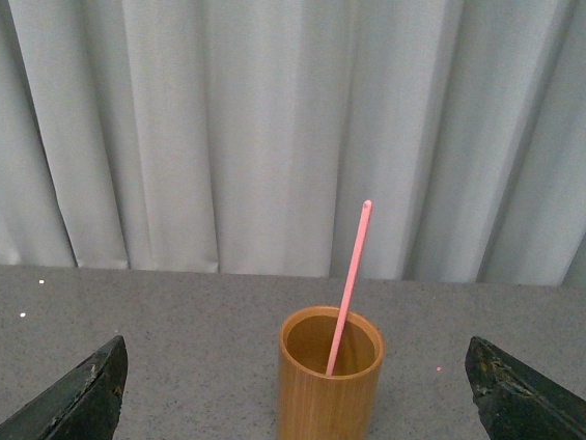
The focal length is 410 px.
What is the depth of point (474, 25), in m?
0.49
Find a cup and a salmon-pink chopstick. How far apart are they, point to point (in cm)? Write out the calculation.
Cup: at (324, 410), depth: about 31.1 cm
Salmon-pink chopstick: at (365, 213), depth: about 33.8 cm
Difference in the image plane: about 15.7 cm
Depth difference = 33.8 - 31.1 = 2.7 cm
Distance = sqrt(difference in the image plane^2 + depth difference^2) = sqrt(15.7^2 + 2.7^2) = 15.9 cm
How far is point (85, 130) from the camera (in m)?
0.53
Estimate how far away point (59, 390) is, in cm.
7.8
